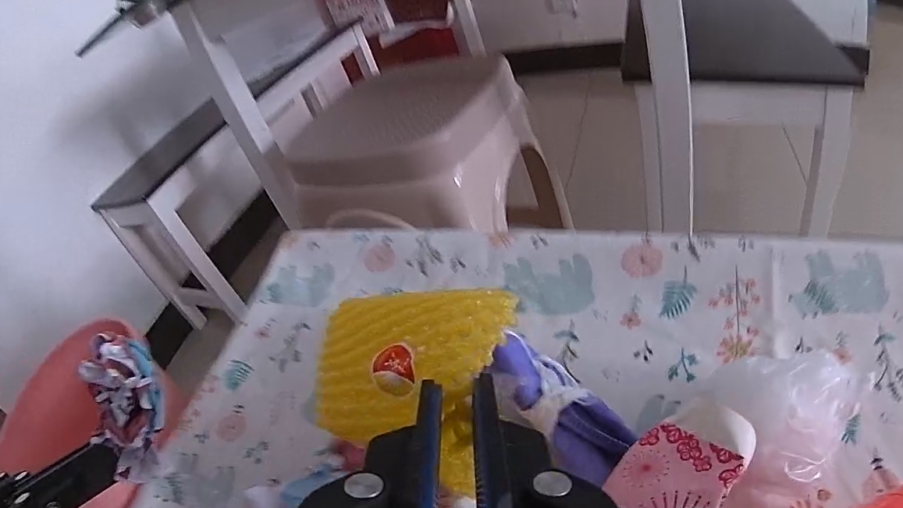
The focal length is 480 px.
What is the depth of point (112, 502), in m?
0.223
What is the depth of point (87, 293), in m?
0.910
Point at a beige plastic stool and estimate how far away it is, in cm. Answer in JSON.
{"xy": [419, 146], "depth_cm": 49.7}
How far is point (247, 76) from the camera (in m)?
1.246
